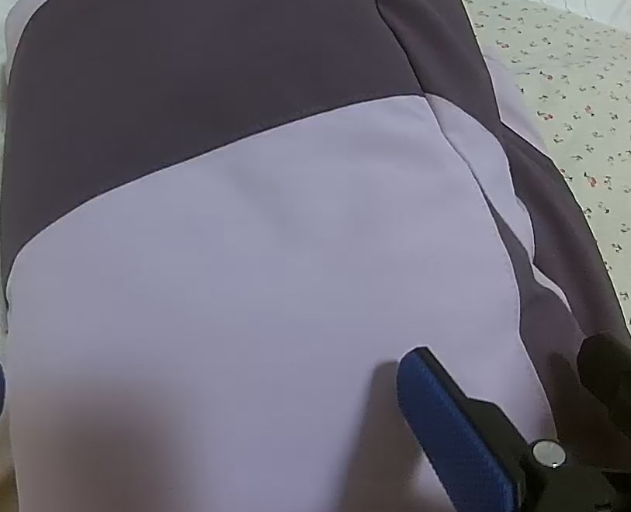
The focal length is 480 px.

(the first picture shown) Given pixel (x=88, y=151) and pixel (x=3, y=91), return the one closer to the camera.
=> Pixel (x=88, y=151) is nearer.
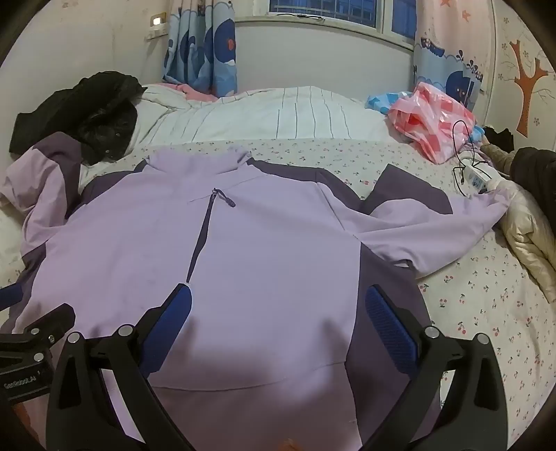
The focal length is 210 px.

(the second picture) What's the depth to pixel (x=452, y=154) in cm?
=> That's 44.9 cm.
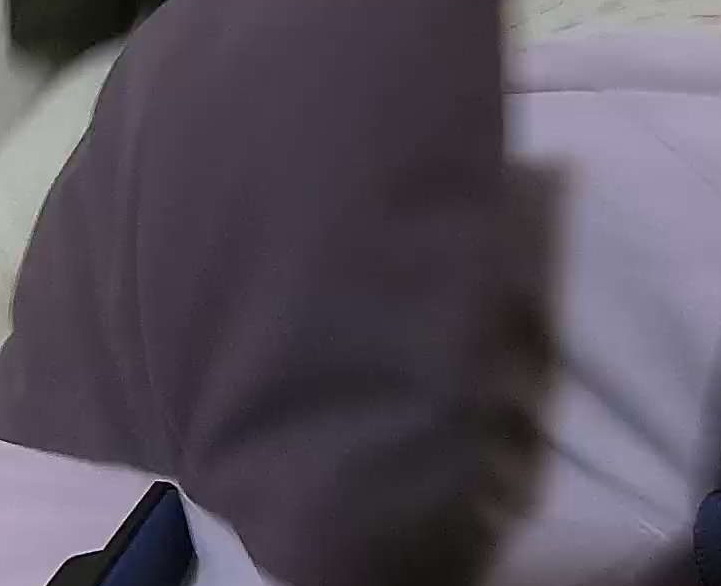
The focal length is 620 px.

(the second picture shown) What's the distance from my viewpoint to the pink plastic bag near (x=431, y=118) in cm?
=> Roughly 46.9 cm from the viewpoint.
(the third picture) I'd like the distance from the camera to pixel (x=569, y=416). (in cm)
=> Looks like 12.3 cm.
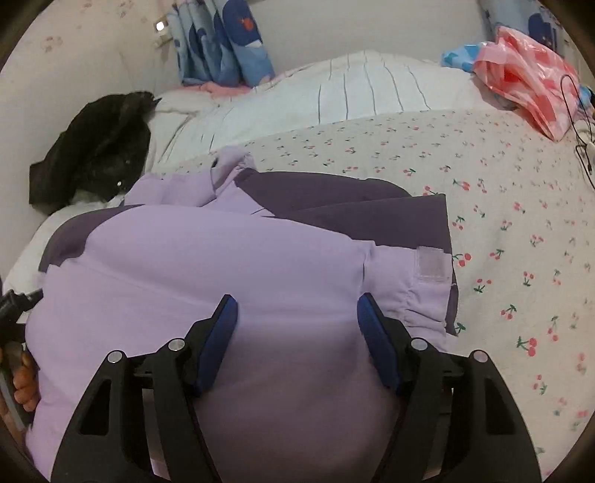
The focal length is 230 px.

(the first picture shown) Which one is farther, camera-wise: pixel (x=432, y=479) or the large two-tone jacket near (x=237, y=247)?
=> The farther one is the large two-tone jacket near (x=237, y=247).
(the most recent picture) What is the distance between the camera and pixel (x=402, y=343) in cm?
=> Roughly 7.1 cm from the viewpoint.
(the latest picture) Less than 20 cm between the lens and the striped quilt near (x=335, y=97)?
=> no
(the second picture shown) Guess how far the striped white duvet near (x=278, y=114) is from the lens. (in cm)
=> 54.4 cm from the camera.
